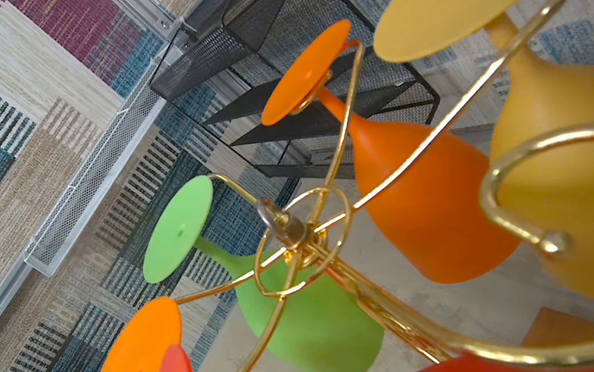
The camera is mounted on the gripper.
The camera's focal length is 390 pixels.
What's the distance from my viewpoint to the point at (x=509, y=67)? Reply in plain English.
Maybe 19.9 cm.

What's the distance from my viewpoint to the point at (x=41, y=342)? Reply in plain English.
Maybe 62.5 cm.

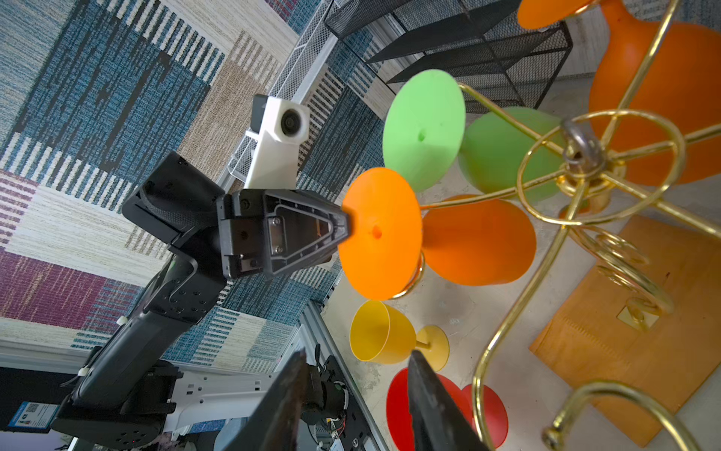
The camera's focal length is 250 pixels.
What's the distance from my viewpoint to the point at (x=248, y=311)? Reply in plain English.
Maybe 75.5 cm.

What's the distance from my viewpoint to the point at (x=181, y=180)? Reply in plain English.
Maybe 23.5 cm.

